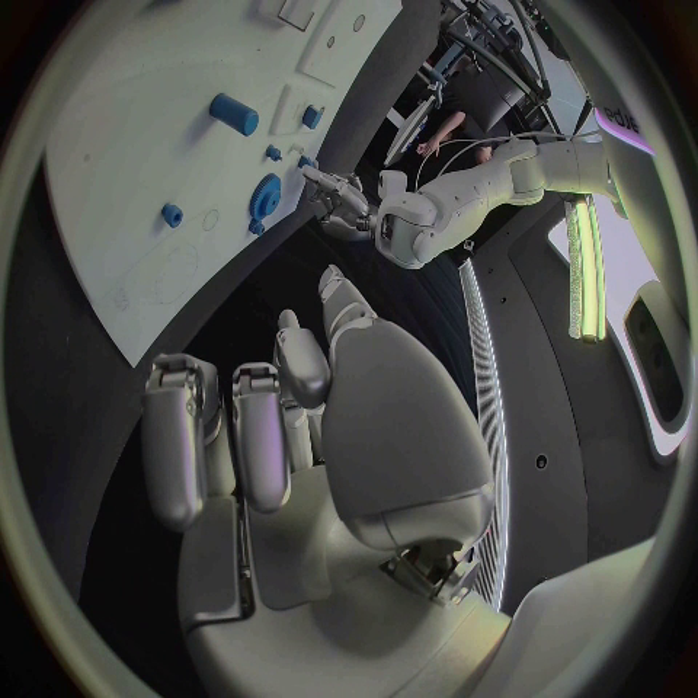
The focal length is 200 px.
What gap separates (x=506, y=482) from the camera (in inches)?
32.42

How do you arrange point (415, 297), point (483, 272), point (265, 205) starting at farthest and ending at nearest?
point (483, 272), point (415, 297), point (265, 205)

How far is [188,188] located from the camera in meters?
0.112

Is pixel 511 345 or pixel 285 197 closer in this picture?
pixel 285 197

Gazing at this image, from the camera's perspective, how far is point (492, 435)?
106.9cm

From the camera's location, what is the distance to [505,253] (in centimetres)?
176.9

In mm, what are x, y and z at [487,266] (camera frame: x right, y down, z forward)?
(1785, -823, 1958)

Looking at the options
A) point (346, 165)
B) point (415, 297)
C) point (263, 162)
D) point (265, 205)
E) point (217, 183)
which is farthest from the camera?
point (415, 297)

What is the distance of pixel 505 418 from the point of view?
1.044m

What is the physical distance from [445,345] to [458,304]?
2.587 ft

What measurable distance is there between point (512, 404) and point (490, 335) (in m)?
0.646

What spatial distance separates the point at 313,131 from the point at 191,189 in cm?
21.4

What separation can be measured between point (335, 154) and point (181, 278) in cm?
40.2

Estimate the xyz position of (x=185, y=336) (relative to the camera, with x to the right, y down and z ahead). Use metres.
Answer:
(-0.253, -0.017, 0.251)

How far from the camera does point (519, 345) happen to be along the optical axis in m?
1.186

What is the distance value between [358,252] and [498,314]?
1453 mm

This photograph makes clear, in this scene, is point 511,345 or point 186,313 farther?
point 511,345

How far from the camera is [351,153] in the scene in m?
0.460

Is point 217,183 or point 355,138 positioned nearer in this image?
point 217,183

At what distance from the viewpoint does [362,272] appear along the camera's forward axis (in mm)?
1107

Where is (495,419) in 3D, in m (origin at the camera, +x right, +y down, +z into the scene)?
(1.071, 0.398, 1.108)

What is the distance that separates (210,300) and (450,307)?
1903mm

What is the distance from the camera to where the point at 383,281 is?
119.7 cm
